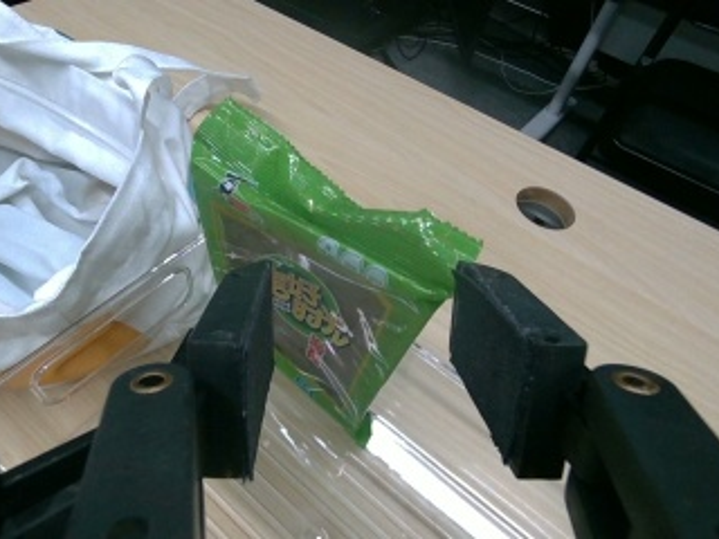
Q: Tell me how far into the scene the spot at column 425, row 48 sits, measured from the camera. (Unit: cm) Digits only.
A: 177
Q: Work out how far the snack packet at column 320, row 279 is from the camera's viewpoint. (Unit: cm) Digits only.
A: 19
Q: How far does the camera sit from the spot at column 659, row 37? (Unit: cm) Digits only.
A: 83
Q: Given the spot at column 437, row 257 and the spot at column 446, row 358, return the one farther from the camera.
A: spot at column 446, row 358
